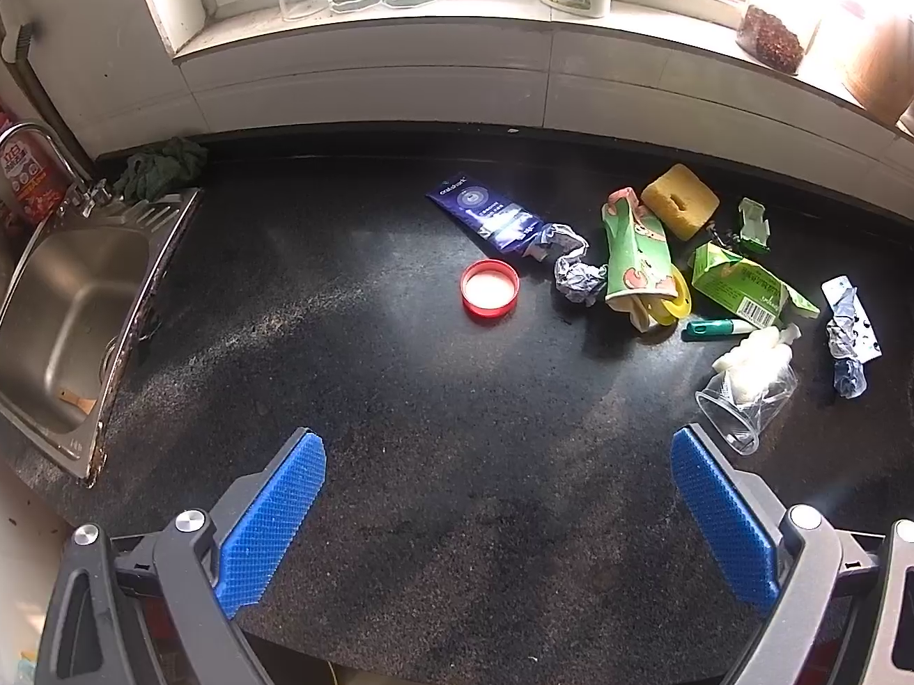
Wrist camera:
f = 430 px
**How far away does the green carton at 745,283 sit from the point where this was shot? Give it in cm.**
Close to 35.9 centimeters.

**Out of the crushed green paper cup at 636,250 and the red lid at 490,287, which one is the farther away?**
The red lid, I'd say.

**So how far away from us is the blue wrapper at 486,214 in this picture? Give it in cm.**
41.5 centimeters, roughly.

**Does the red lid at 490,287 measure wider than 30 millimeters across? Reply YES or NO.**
YES

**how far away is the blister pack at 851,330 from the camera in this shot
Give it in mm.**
Looks like 348 millimeters.

